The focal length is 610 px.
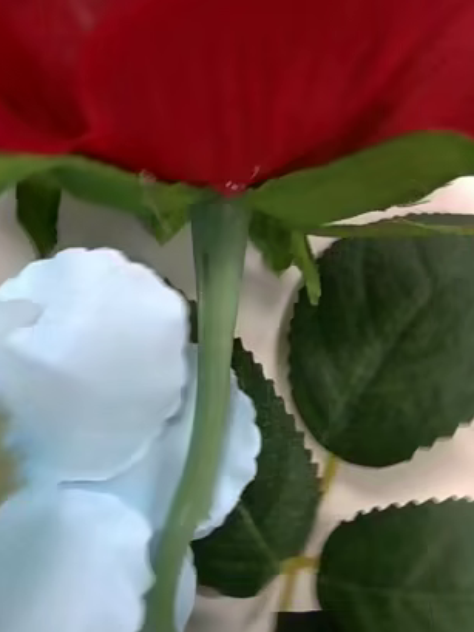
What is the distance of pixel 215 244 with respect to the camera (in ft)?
0.289

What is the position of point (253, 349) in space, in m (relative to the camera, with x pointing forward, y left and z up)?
(0.116, -0.003, -0.007)

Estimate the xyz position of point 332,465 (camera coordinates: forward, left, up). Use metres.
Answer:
(0.119, -0.018, -0.029)

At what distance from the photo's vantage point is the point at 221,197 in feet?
0.286

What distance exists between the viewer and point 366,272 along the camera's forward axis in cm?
11.5

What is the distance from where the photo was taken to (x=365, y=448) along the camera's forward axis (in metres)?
0.117

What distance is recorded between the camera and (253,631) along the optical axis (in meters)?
0.111

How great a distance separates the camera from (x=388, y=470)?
0.405 feet

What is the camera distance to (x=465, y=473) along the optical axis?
0.425 feet

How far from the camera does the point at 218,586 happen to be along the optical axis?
10.8cm

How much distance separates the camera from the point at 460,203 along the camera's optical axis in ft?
0.446
